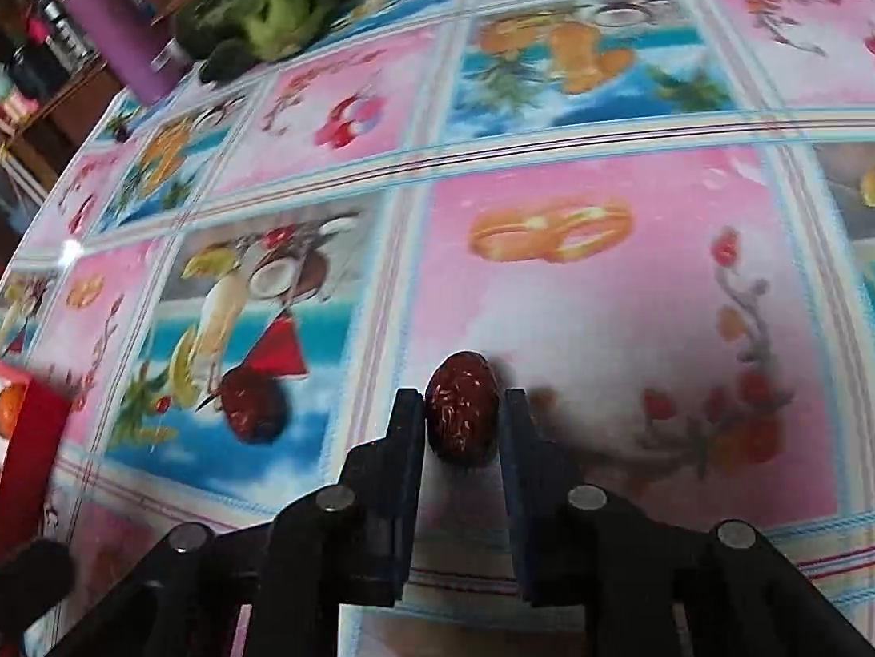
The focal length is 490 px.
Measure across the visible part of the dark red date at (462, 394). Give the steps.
True size ≈ 3.1 cm
Edges: (462, 351), (462, 468)
Size in the image = 468 - 351 = 117 px
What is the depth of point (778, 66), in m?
0.173
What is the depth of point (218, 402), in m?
0.165
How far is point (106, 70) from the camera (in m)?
1.075
